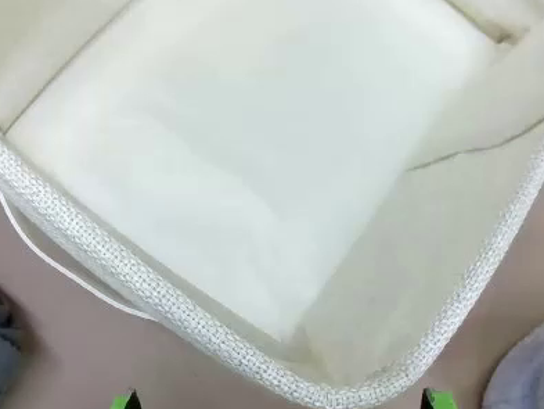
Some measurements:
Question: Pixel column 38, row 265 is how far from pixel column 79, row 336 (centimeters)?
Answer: roughly 4.6 centimeters

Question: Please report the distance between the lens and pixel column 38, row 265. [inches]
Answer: roughly 10.0 inches

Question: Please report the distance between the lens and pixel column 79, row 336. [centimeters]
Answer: roughly 24.2 centimeters

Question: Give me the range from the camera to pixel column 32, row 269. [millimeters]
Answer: roughly 253 millimeters

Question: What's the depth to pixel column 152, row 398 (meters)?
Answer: roughly 0.232 meters

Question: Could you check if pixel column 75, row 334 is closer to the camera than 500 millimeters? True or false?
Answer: true

